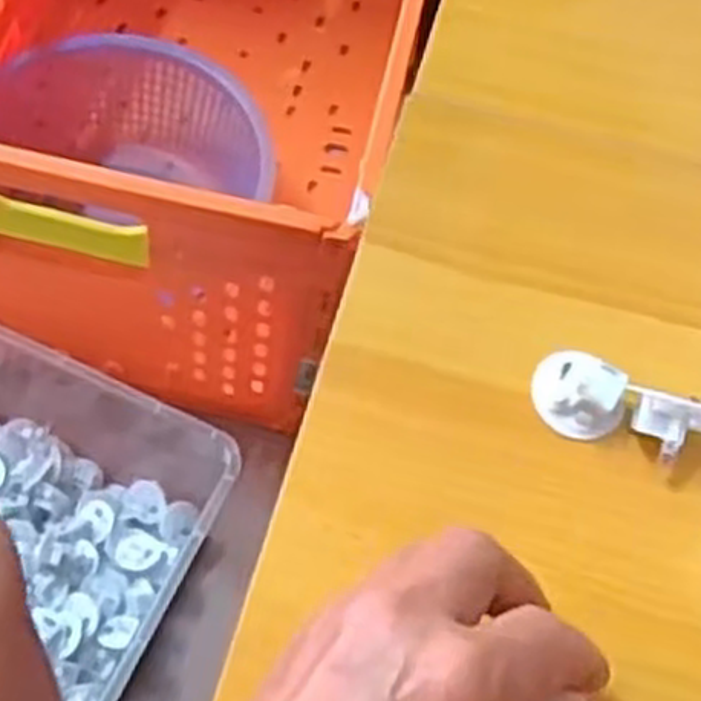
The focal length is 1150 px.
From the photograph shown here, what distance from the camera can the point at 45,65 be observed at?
99.6 cm

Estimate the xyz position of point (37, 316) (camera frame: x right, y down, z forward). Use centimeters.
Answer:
(-25.2, -2.8, 90.6)

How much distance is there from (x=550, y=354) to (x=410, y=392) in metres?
0.054

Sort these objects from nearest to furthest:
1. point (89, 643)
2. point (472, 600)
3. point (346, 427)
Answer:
point (472, 600), point (346, 427), point (89, 643)

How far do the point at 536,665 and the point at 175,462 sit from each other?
0.598 m

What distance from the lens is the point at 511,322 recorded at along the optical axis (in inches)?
17.15

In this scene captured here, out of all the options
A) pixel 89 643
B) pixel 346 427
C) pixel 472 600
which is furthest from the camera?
pixel 89 643

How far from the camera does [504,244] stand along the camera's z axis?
17.94 inches

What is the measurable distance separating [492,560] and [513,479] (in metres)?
0.078

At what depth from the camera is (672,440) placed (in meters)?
0.405

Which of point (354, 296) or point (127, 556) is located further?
point (127, 556)

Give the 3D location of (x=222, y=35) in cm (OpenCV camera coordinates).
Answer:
(-13.1, -32.3, 115.2)

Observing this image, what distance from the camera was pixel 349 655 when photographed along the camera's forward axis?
297 millimetres

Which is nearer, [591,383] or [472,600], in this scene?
[472,600]

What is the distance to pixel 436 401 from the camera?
41.8 cm

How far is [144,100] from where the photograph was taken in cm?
107.0

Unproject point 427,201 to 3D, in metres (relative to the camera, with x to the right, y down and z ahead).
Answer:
(0.030, -0.059, 0.454)

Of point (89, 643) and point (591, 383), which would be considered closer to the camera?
point (591, 383)

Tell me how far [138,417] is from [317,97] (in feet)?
1.337

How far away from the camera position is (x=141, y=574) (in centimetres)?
84.1

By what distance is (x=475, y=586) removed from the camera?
33.0 centimetres

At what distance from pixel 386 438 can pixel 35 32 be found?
0.829 metres

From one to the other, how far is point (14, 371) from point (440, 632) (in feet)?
2.282
